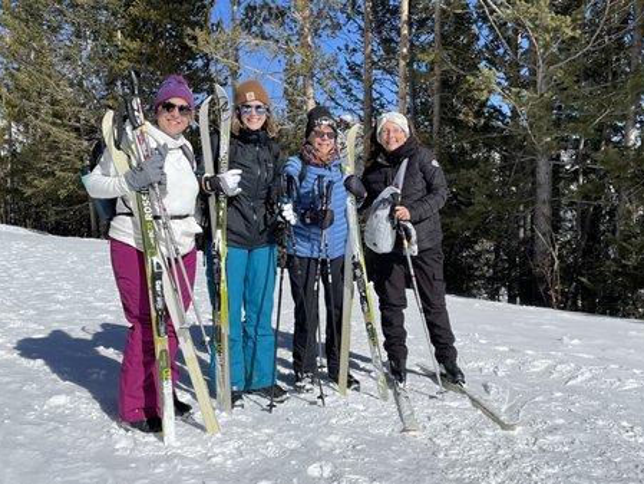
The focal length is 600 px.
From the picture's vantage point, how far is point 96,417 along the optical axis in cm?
361

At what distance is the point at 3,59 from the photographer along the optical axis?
26190 mm

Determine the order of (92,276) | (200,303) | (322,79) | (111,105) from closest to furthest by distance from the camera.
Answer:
(200,303), (92,276), (322,79), (111,105)

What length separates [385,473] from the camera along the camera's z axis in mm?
2930

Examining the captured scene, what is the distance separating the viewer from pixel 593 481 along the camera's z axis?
2.83 meters

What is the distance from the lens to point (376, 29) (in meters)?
19.1

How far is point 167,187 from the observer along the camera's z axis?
3.45 m

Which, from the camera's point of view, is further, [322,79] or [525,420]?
[322,79]

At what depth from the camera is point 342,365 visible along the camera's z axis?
4189 millimetres

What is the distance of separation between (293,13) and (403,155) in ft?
40.7

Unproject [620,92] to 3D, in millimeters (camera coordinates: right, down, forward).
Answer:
(5237, -2618, 10315)

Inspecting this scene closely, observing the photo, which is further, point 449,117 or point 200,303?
point 449,117

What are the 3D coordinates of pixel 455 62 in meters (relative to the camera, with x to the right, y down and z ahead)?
(3.37, -4.52, 14.93)

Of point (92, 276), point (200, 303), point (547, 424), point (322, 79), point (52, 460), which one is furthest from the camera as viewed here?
point (322, 79)

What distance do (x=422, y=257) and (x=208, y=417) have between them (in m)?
1.87

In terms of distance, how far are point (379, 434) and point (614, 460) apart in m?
1.25

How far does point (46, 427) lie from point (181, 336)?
2.96 ft

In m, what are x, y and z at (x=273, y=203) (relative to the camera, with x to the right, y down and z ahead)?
(-0.33, -0.26, 4.03)

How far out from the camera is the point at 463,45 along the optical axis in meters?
15.5

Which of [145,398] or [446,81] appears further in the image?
[446,81]

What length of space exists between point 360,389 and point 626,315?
30.0ft

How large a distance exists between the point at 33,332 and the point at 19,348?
0.71 metres

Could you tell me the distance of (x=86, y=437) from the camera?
10.8 feet
